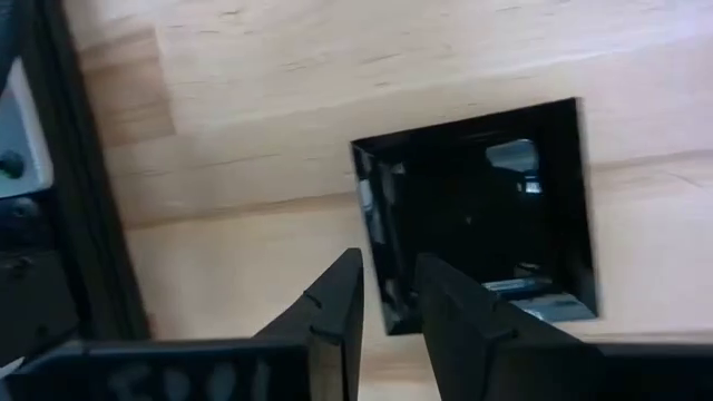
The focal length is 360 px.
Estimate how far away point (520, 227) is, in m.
0.115
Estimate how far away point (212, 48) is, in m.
0.128
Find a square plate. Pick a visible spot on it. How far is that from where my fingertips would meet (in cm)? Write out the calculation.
Where the fingertips would meet: pixel (393, 267), depth ~ 11.0 cm
Square plate: pixel (479, 212), depth ~ 11.7 cm
Forward = object depth - fingertip depth = 11.7 - 11.0 = 0.7 cm
Right of the fingertips ~ 2.9 cm
Down from the fingertips ~ -1.6 cm
Total distance = sqrt(forward**2 + right**2 + down**2) = sqrt(0.7**2 + 2.9**2 + (-1.6)**2) = 3.4 cm
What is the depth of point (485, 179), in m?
0.114
